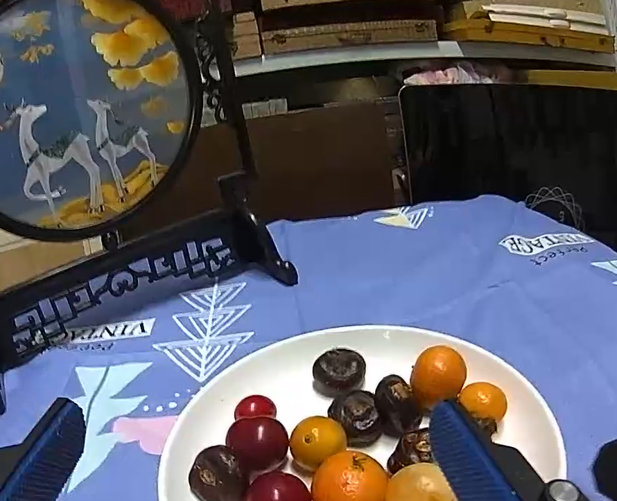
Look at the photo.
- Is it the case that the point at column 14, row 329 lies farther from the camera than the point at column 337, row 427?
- yes
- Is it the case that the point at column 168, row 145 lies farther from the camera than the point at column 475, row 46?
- no
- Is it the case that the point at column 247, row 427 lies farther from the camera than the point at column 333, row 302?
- no
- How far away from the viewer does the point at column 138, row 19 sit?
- Somewhere near 40.4 cm.
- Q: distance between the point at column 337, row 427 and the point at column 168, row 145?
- Best guess: 36.4 cm.
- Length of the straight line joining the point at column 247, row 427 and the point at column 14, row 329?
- Close to 33.0 cm.
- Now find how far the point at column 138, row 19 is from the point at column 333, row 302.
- I'd say 39.1 cm.
